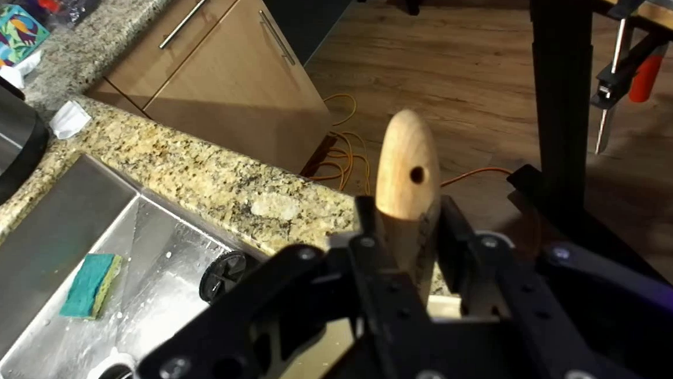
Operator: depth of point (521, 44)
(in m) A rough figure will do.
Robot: Somewhere near 1.6 meters.
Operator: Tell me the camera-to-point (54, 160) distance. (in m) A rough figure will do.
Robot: I'd say 0.7 meters.
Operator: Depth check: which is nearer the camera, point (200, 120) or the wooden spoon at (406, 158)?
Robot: Closer: the wooden spoon at (406, 158)
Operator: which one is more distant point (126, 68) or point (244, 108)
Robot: Point (244, 108), it's more distant.
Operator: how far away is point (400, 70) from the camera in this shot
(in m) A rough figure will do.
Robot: Somewhere near 1.8 meters.
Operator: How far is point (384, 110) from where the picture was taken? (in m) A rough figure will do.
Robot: That's 1.7 meters.
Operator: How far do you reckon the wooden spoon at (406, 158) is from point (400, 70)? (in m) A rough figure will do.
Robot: Estimated: 1.7 meters.
